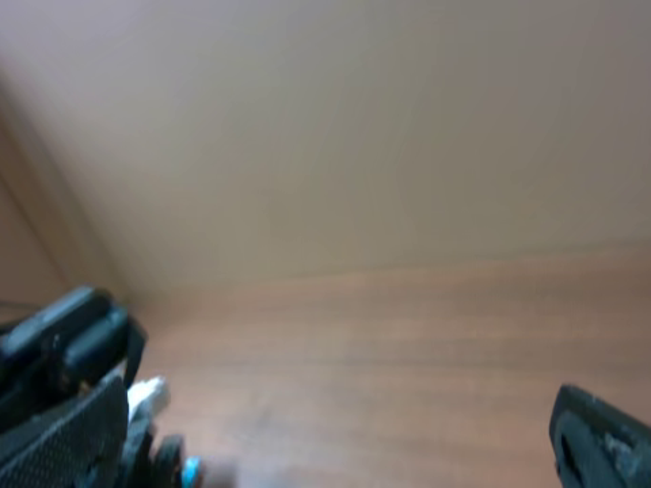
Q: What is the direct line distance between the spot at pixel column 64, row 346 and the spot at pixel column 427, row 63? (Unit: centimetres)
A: 49 cm
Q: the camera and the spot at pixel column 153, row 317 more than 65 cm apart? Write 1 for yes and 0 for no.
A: 1
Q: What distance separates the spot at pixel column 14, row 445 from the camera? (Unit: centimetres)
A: 7 cm
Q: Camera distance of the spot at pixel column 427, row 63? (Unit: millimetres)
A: 546 mm
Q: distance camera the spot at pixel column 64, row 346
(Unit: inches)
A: 13 in
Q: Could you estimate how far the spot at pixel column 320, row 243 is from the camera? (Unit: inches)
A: 30 in
